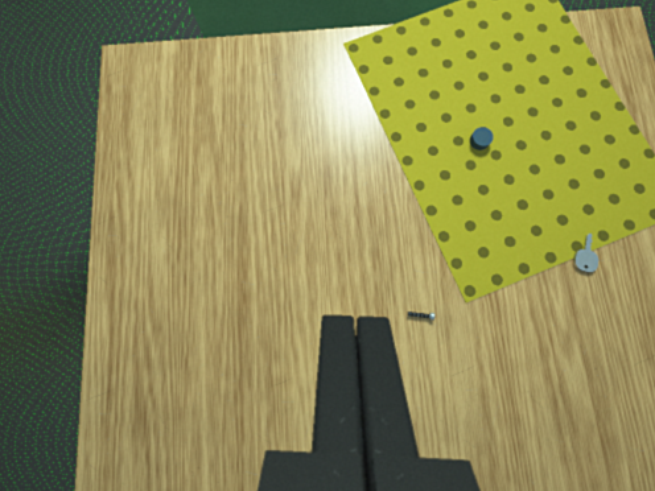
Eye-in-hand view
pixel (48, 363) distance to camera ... 113.4 cm
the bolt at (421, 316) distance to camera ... 37.5 cm
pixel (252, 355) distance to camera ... 37.6 cm
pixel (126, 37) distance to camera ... 135.0 cm
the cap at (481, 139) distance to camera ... 40.4 cm
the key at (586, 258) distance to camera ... 38.5 cm
